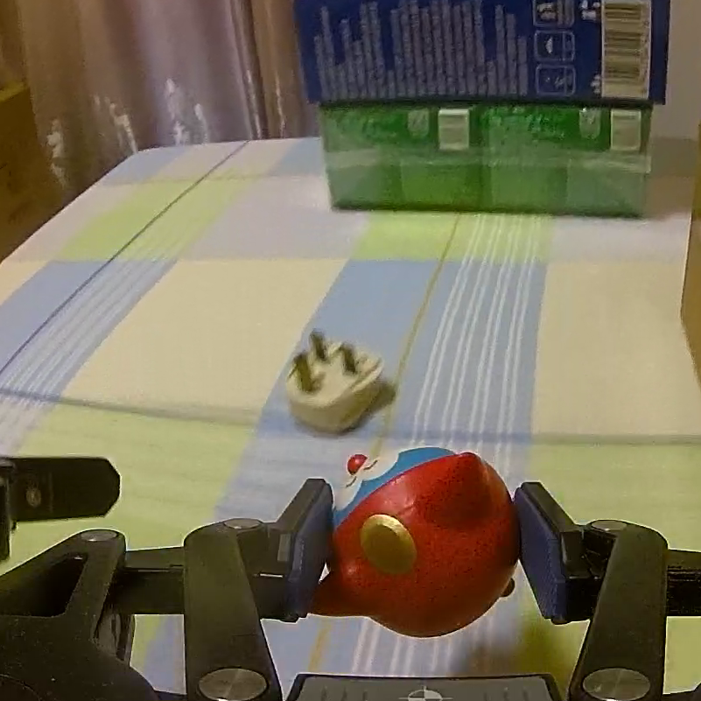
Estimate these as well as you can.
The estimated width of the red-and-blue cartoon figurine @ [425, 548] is 3.6 cm.
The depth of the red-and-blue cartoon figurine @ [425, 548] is 11.4 cm.
